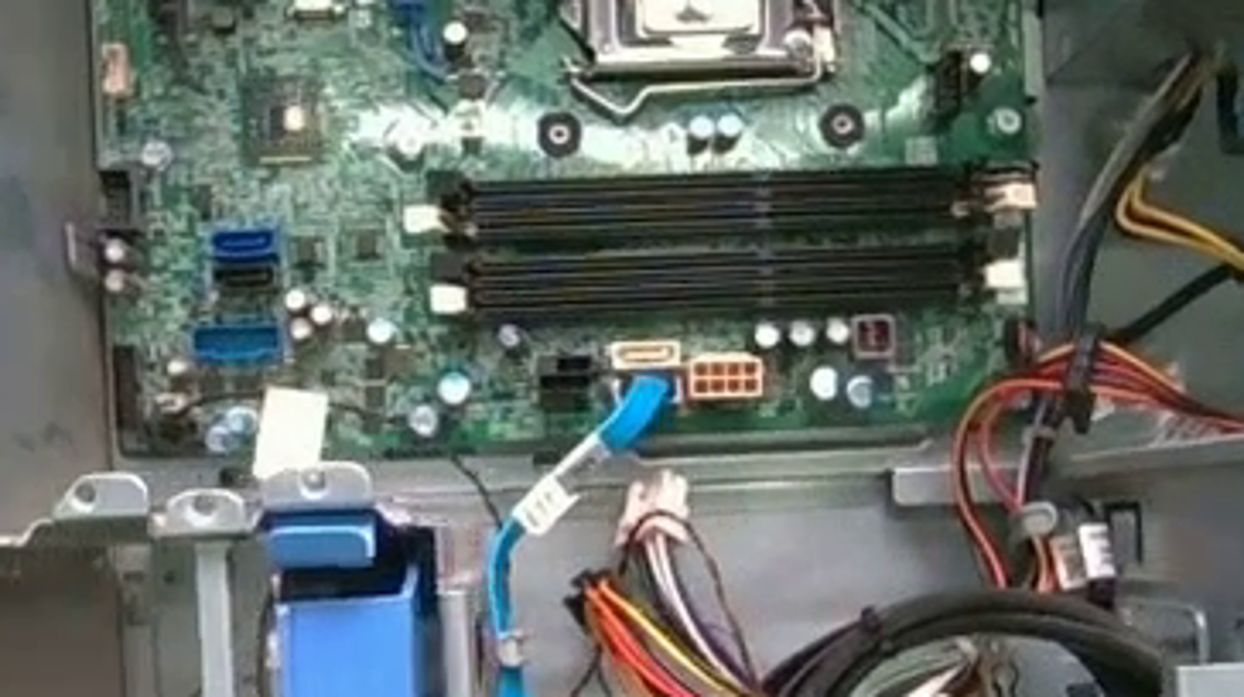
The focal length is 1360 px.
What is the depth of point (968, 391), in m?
0.37
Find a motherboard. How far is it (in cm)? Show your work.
Position in the image: (555, 52)
Edge pixels: (100, 83), (1023, 83)
Size in pixels = 1023 − 100 = 923 px
True size ≈ 24.8 cm
Distance = focal length × true size ÷ size in pixels = 1360 × 24.8 ÷ 923 = 36.5 cm
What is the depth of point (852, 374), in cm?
36.7
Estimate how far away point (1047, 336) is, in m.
0.37
